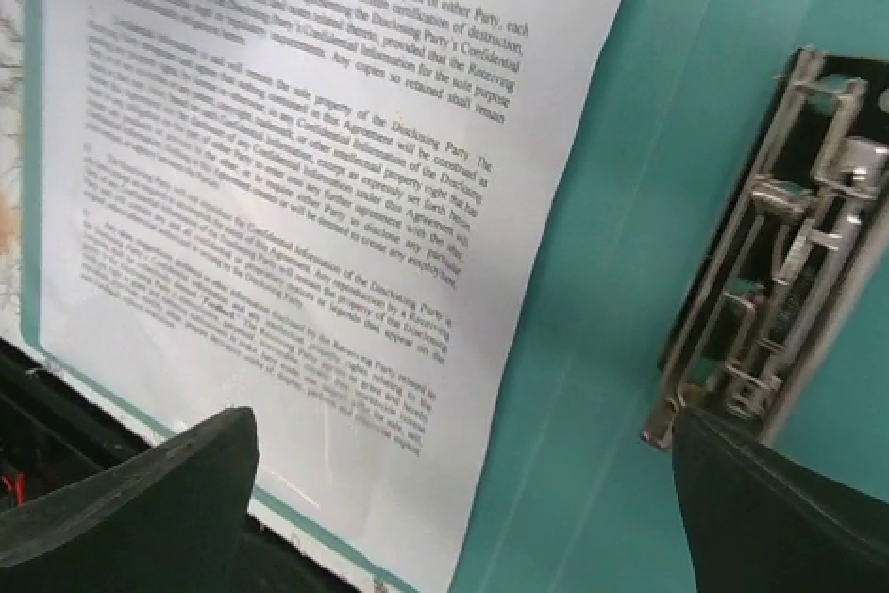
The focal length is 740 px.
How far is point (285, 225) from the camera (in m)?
0.236
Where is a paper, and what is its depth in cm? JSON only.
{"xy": [306, 148], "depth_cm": 22.4}
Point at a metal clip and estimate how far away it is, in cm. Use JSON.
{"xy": [855, 129], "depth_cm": 15.6}
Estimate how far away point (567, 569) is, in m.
0.225
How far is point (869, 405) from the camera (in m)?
0.172
